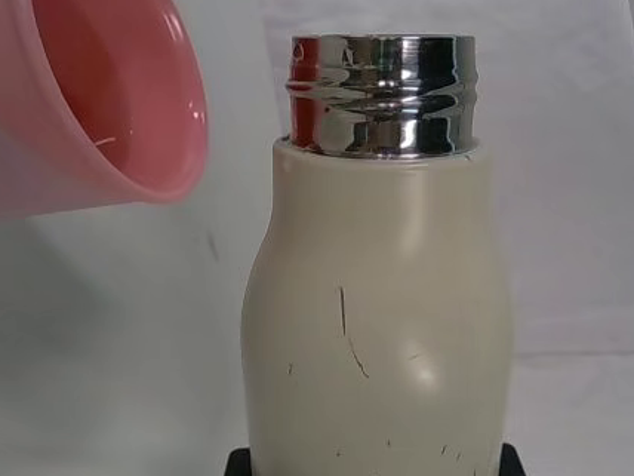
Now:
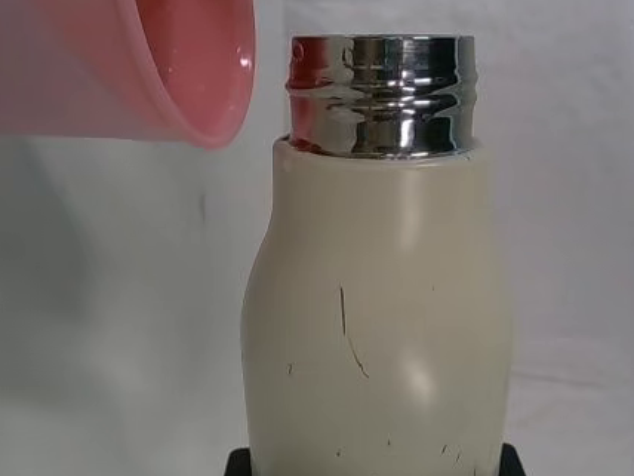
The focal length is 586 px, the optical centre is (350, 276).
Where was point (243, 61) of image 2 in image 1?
[195, 114]
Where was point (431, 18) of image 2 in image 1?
[415, 20]
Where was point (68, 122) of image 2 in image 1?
[38, 201]
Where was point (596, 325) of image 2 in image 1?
[629, 291]
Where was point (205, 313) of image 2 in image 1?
[230, 345]
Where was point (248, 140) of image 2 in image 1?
[248, 171]
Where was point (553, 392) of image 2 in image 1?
[597, 366]
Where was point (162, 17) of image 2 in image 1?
[114, 85]
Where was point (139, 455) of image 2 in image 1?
out of view
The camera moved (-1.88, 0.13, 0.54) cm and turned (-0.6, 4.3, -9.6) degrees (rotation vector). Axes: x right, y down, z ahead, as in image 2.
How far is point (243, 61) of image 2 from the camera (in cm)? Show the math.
In image 1: (195, 114)
Lens distortion: small
With the camera's turn undone = (195, 114) rotated by (0.6, -4.3, 9.6) degrees = (177, 76)
Parallax in x = 177 - 243 = -66 px
Pixels from centre = 177 - 350 = -173 px
Depth = (focal length * move right - pixels from centre * move ahead) / parallax = (586 * (-1.88) - (-173) * 0.54) / (-66) = (-1101.68 - (-93.42)) / (-66) = -1008.26 / (-66) = 15.3 cm
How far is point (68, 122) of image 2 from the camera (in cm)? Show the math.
In image 1: (38, 201)
Lens distortion: small
With the camera's turn undone = (38, 201) rotated by (0.6, -4.3, 9.6) degrees = (-3, 134)
Parallax in x = -3 - 68 = -71 px
Pixels from centre = -3 - 350 = -353 px
Depth = (focal length * move right - pixels from centre * move ahead) / parallax = (586 * (-1.88) - (-353) * 0.54) / (-71) = (-1101.68 - (-190.62)) / (-71) = -911.06 / (-71) = 12.8 cm
